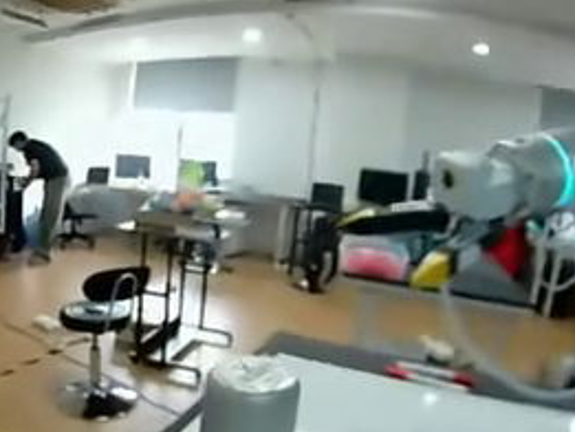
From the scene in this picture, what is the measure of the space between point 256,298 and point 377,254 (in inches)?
96.28

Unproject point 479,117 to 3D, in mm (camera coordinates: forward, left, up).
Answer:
(4479, -1988, 1047)

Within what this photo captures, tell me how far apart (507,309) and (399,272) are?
1.320 ft

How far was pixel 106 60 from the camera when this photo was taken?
5.444 m

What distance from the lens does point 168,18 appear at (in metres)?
4.184

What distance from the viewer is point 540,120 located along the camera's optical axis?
4.328 meters

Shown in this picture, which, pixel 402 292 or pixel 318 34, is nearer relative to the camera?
pixel 402 292

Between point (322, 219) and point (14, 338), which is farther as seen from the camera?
point (322, 219)

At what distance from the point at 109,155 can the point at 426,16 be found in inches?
164.61

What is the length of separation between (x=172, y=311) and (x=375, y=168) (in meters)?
2.664

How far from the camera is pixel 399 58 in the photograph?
15.184 feet

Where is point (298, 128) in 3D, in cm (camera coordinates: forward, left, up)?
(491.2, -13.0, 92.5)

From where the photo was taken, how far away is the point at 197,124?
5.149 meters

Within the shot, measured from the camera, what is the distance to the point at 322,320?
357.3 cm

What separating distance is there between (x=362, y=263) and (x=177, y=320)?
5.101ft

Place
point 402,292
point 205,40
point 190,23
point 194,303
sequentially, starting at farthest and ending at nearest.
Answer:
point 205,40 > point 190,23 > point 194,303 > point 402,292

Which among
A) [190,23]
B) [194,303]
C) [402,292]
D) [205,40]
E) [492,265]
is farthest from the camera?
[205,40]

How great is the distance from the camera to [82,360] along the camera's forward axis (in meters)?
2.240

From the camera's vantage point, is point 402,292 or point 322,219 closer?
point 402,292

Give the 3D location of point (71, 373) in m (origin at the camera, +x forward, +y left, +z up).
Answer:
(2.057, 1.072, -0.777)

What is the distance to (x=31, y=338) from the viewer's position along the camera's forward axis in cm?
239.2

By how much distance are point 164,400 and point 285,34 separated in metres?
3.779

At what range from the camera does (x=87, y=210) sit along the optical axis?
5258 mm
